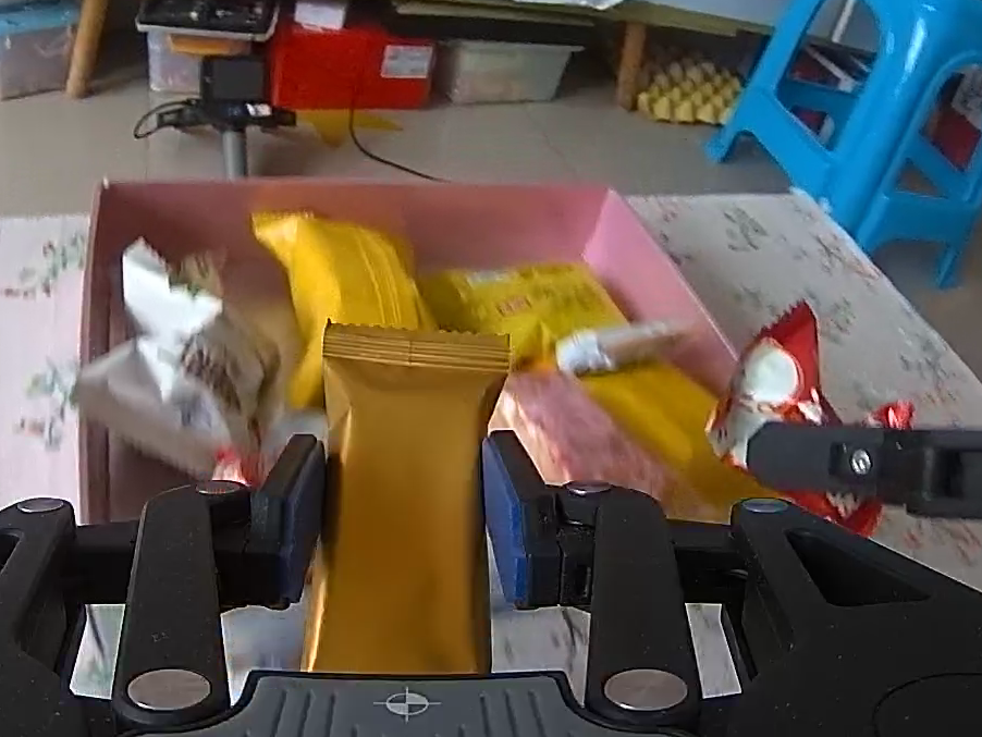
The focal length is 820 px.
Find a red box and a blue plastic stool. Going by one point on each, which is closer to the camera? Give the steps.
Red box: pixel (356, 66), depth ≈ 112.7 cm
Blue plastic stool: pixel (937, 27), depth ≈ 87.3 cm
Depths: 87.3 < 112.7
Closer to the camera: blue plastic stool
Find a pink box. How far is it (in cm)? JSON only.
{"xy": [453, 224], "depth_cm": 38.8}
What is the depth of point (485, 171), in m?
1.113
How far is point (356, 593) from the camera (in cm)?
11.8
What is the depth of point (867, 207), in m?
1.012
